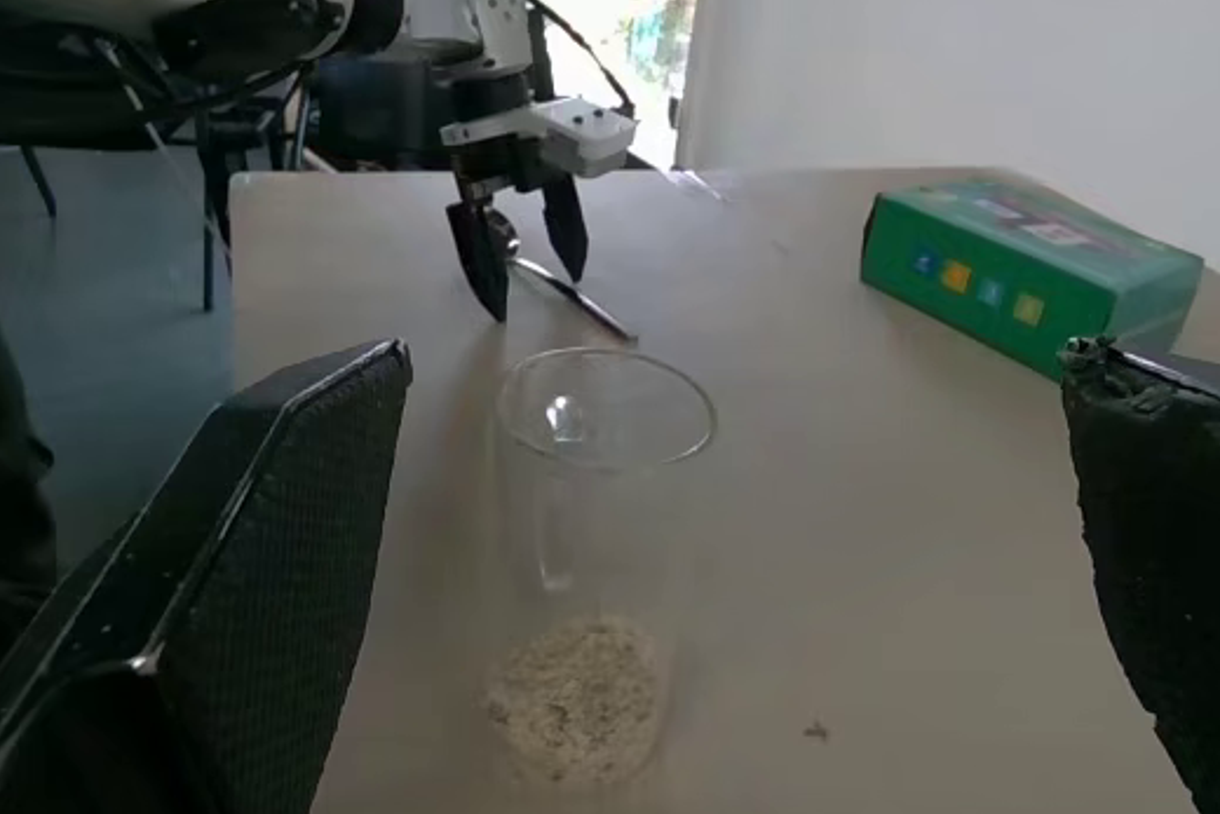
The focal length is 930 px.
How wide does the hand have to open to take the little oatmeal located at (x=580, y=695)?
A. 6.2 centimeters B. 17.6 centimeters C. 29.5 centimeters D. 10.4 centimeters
A
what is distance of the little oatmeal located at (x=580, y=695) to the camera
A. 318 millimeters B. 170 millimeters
A
